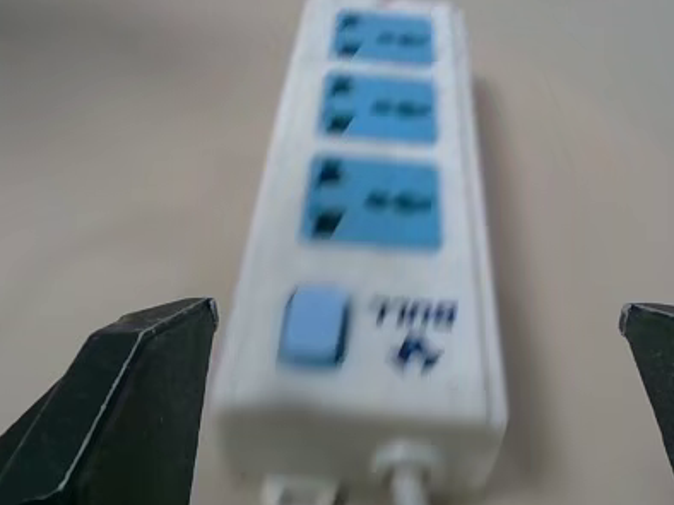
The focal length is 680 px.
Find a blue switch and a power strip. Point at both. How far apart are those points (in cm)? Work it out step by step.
Blue switch: pixel (317, 312), depth ≈ 14.4 cm
Power strip: pixel (360, 368), depth ≈ 13.8 cm
Difference in the image plane ≈ 1.4 cm
Depth difference = 14.4 - 13.8 = 0.6 cm
Straight-line distance = sqrt(difference in the image plane^2 + depth difference^2) = sqrt(1.4^2 + 0.6^2) = 1.5 cm
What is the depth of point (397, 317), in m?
0.15
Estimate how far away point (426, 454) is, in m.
0.14
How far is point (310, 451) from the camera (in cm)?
14.0
